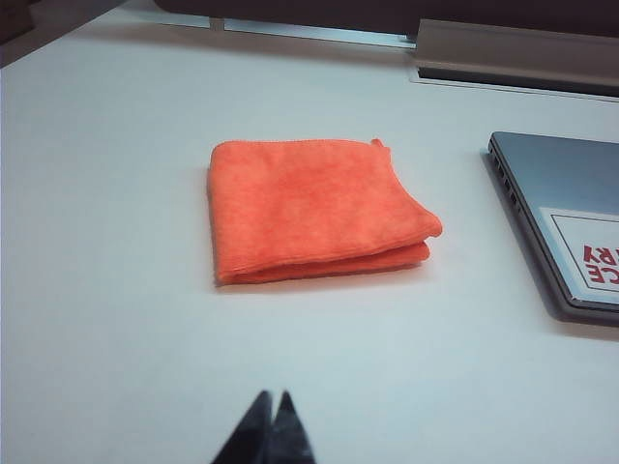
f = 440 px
Operator: Is the tool tip closer to the laptop at x=566, y=207 or the rag at x=314, y=207?
Robot: In the comparison of the laptop at x=566, y=207 and the rag at x=314, y=207, the gripper's nearest is the rag.
